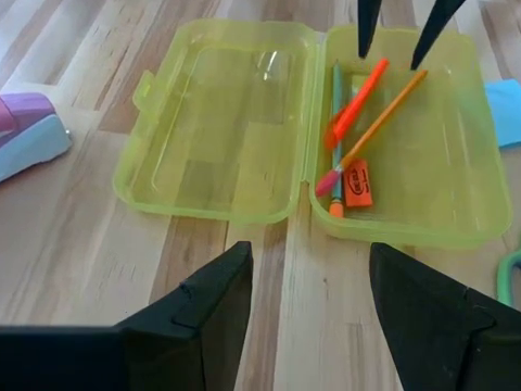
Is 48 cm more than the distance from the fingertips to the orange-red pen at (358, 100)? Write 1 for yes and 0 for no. 1
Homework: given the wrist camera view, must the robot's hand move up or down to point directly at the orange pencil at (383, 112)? up
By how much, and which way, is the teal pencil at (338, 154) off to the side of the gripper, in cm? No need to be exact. right by 3
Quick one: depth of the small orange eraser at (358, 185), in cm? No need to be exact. 28
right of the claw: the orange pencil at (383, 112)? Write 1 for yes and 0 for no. 1
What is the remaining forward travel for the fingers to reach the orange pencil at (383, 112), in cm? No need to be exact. 23
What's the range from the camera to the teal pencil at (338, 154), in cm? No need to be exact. 30
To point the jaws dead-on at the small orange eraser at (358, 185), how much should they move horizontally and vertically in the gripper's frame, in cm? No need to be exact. right by 5; down by 3
